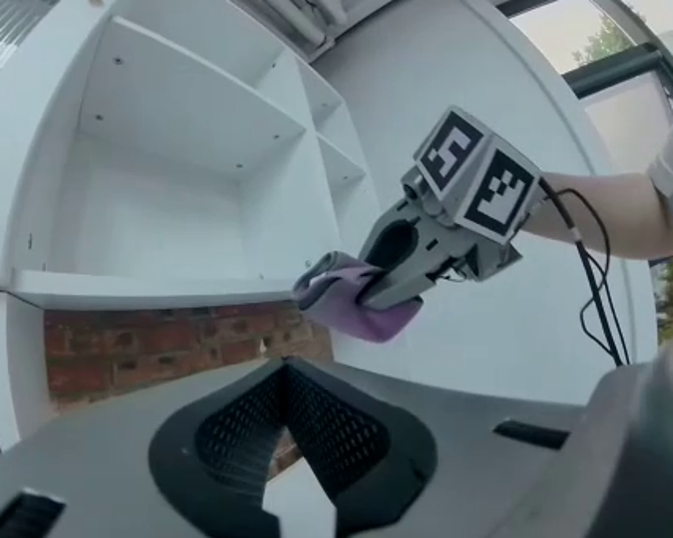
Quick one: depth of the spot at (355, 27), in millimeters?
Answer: I'd estimate 1036 millimeters.
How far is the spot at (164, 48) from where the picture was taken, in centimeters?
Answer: I'd say 17.9 centimeters.
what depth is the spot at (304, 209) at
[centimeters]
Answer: Approximately 44.7 centimeters.
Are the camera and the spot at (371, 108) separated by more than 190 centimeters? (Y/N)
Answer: N
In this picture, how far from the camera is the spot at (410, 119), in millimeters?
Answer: Looks like 931 millimeters.
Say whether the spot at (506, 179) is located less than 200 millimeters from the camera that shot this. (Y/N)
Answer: Y
